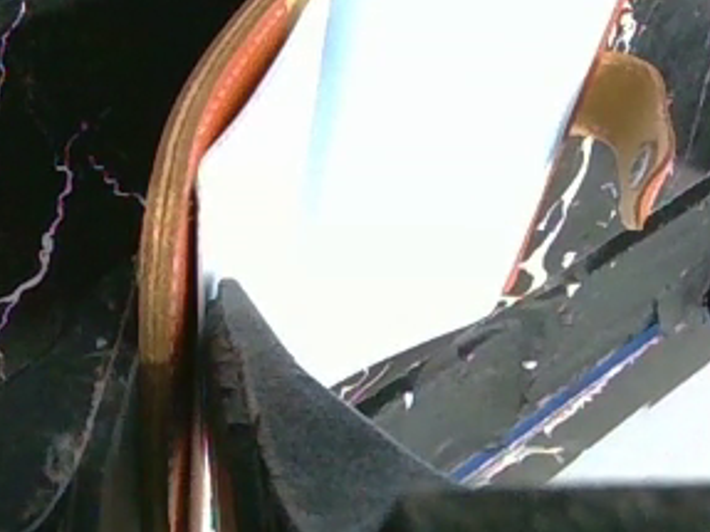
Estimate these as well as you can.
What's the distance to the point at (68, 122) from the camera position in millimeters?
149mm
Length of the straight line joining the point at (68, 122) and the point at (530, 382) in millimeters?
247mm
Which one is closer to the lens, the point at (152, 256) or the point at (530, 382), in this image?
The point at (152, 256)
